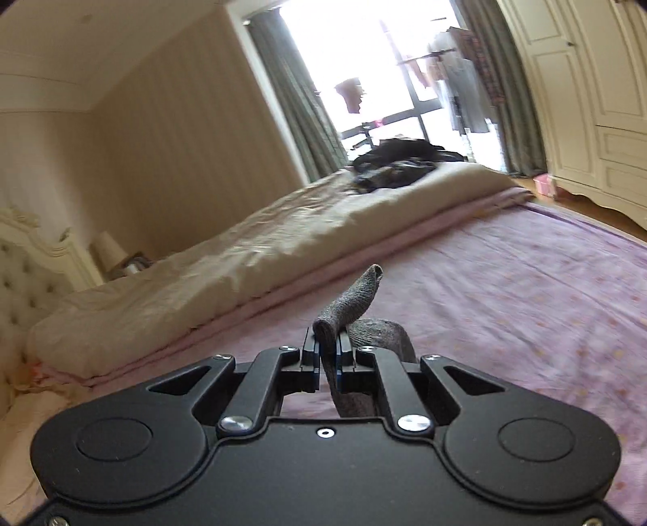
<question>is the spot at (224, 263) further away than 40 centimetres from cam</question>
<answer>yes</answer>
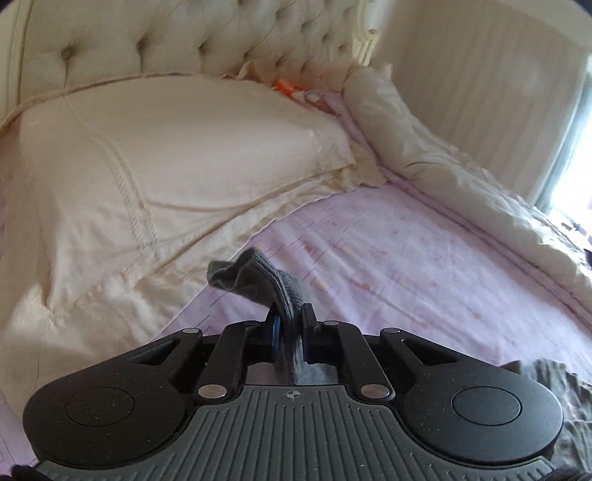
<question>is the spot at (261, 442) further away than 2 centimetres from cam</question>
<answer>yes</answer>
